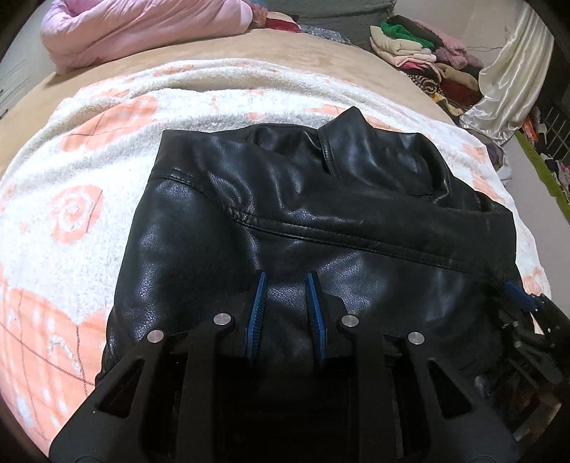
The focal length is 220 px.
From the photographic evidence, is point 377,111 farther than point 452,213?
Yes

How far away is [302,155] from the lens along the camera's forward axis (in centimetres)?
17.5

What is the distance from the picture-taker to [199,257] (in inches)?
3.83

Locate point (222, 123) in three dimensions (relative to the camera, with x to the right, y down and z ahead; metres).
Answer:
(-0.065, -0.106, 0.201)

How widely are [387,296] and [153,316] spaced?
0.118 m

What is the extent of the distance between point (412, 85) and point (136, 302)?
114.0 centimetres

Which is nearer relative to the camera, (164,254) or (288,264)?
(164,254)

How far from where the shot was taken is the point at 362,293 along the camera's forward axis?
109mm

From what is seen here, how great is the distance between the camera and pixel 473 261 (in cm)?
12.4

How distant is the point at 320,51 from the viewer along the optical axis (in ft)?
2.093

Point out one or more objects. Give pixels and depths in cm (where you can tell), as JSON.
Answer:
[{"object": "cream satin cloth", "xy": [509, 82]}, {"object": "black leather jacket", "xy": [320, 199], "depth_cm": 12.8}, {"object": "tan bed sheet", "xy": [285, 46], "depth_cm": 56.5}]

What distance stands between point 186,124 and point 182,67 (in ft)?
0.650

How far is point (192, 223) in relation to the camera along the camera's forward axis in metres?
0.103

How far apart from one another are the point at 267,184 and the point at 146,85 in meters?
0.261

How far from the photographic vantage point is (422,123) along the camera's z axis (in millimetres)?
393

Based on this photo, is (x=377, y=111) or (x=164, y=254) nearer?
(x=164, y=254)

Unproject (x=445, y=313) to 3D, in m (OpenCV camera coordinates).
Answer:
(0.107, 0.058, 0.109)

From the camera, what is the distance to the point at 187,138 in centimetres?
13.2
